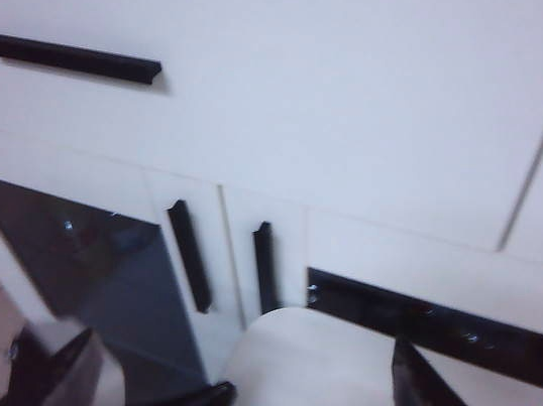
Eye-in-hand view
Is the separation between the drawer handle located at (77, 58) and the tool tip below 26 inches?

Yes

